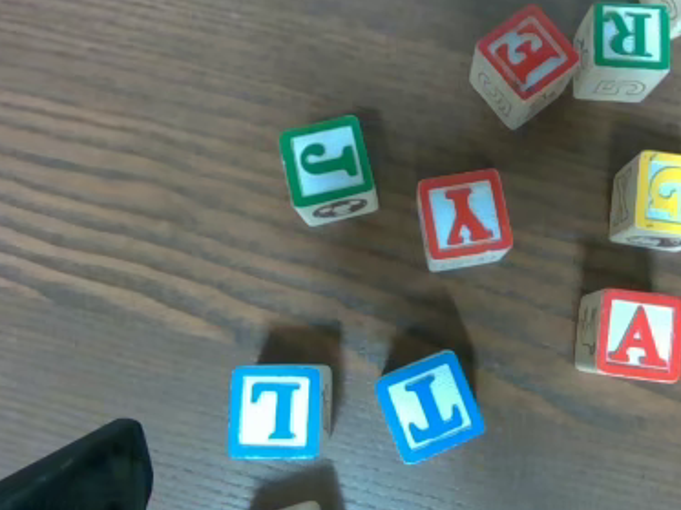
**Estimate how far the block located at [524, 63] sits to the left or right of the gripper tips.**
3.6 cm right.

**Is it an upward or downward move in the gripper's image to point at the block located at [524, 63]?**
Up.

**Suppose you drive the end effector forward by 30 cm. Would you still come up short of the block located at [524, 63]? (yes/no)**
No.

